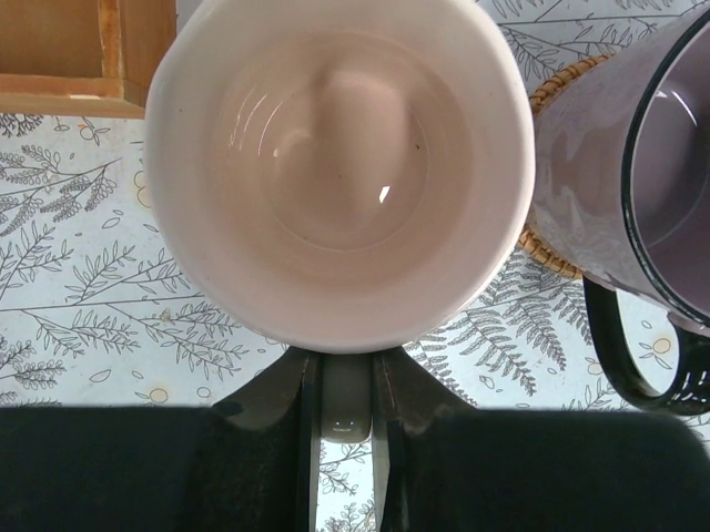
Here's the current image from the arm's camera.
How far back is point (234, 345) relative to point (656, 51), as seen by the camera, in centimetres?
It's 10.5cm deeper.
Roughly how far is point (21, 229) from point (459, 386) in the actual scene, in centimetres?
My estimate is 21.8cm.
Less than 51cm between the lens and point (459, 386)? Return a boolean.
True
Depth of point (40, 191) from the viewer, in centimetres?
Somewhere near 19.0cm.
How far apart, point to point, are point (656, 51) and point (234, 345), in centimetres?
I'd say 18.9cm.
Find the depth of point (229, 378). Report lengths in centimetres.
Depth: 21.0cm.
